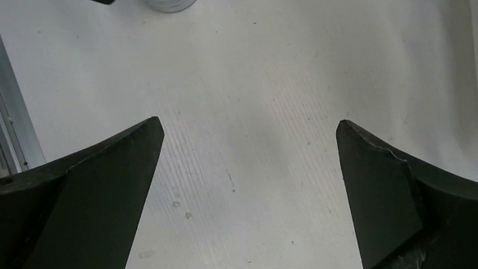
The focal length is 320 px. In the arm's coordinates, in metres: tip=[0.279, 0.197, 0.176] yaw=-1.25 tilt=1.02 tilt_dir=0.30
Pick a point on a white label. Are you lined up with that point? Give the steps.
White label: at (177, 2)
Where the gripper would land if lowered vertically: (249, 130)
Error right in the image ≈ -0.068 m
Error up in the image ≈ 0.115 m
Image right, in the arm's axes = (cos(yaw), sin(yaw)) = (cos(-1.25), sin(-1.25)) = (0.315, -0.949)
Image up, in the arm's axes = (-sin(yaw), cos(yaw)) = (0.949, 0.315)
Move = error right × image right + error up × image up = -0.068 × (0.315, -0.949) + 0.115 × (0.949, 0.315) = (0.088, 0.101) m
Goal = tip + move = (0.279, 0.197) + (0.088, 0.101) = (0.367, 0.298) m
Distance to move = √(0.088² + 0.101²) = 0.134 m
Lined up (within 0.02 m)? 0.134 ≥ 0.02, so no
